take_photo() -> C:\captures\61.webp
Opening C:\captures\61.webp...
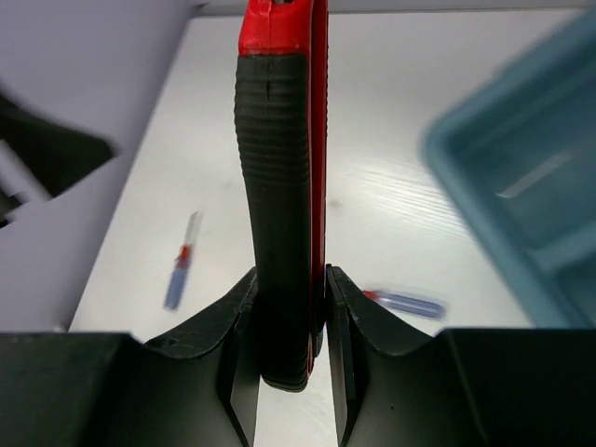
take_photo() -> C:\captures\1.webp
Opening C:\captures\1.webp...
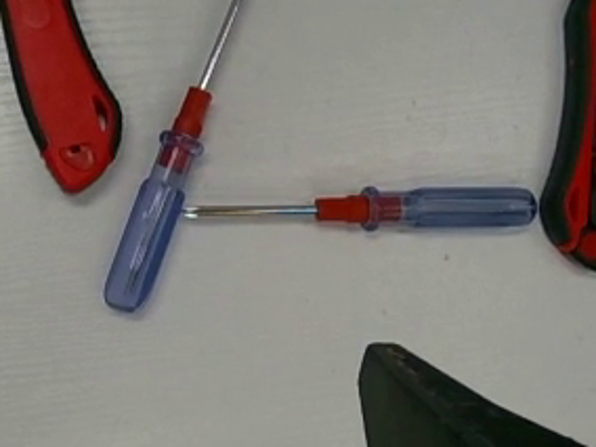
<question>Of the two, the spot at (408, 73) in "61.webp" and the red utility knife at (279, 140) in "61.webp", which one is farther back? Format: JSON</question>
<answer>{"answer": "spot at (408, 73) in \"61.webp\""}</answer>
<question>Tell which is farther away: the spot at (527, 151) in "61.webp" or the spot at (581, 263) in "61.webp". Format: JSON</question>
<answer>{"answer": "spot at (527, 151) in \"61.webp\""}</answer>
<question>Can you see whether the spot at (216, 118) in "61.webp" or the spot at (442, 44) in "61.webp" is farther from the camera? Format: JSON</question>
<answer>{"answer": "spot at (216, 118) in \"61.webp\""}</answer>
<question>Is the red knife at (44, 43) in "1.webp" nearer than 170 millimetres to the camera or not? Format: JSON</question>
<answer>{"answer": false}</answer>
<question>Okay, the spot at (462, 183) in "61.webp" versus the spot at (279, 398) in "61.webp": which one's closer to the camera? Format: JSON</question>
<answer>{"answer": "spot at (462, 183) in \"61.webp\""}</answer>
